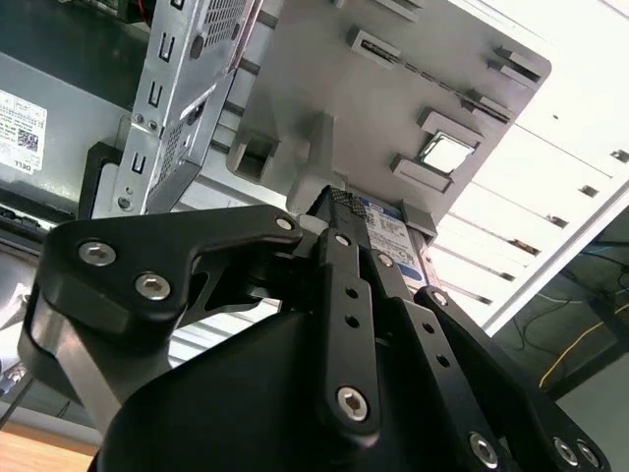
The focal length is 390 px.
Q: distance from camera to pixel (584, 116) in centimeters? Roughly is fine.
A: roughly 34 cm
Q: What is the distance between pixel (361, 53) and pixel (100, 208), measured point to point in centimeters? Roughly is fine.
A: roughly 21 cm
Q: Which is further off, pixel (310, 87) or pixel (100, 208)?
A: pixel (310, 87)
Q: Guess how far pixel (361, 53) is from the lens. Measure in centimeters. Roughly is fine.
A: roughly 30 cm
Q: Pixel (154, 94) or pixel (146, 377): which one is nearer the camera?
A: pixel (146, 377)
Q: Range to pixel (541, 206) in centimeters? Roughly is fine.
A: roughly 39 cm
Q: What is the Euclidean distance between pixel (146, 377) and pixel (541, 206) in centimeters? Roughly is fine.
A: roughly 42 cm
